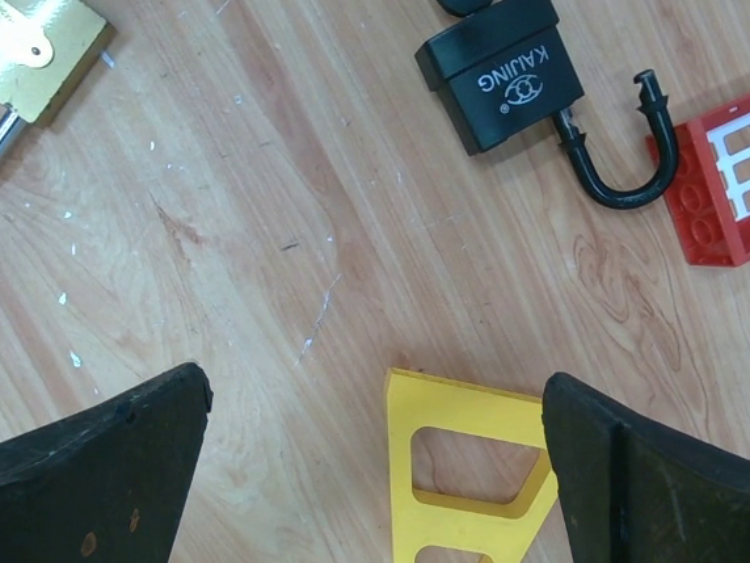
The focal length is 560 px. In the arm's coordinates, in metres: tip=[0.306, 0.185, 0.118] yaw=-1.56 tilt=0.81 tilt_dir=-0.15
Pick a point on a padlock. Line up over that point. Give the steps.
Padlock: at (20, 46)
Where the gripper would land: (348, 334)
Error right in the image ≈ -0.123 m
Error up in the image ≈ 0.114 m
Image right, in the arm's axes = (cos(yaw), sin(yaw)) = (cos(-1.56), sin(-1.56)) = (0.011, -1.000)
Image up, in the arm's axes = (-sin(yaw), cos(yaw)) = (1.000, 0.011)
Move = error right * image right + error up * image up = -0.123 * (0.011, -1.000) + 0.114 * (1.000, 0.011) = (0.113, 0.124) m
New position = tip + move = (0.306, 0.185) + (0.113, 0.124) = (0.419, 0.309) m
Length of the move = sqrt(0.113^2 + 0.124^2) = 0.168 m
Lined up before moving (within 0.02 m)? 0.168 >= 0.02, so no
